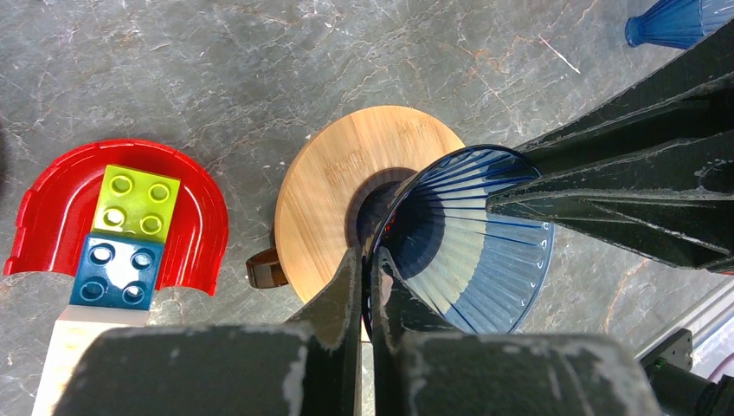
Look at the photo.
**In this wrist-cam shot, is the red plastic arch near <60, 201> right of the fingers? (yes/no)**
No.

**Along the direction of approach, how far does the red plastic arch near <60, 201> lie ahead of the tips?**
4.1 cm.

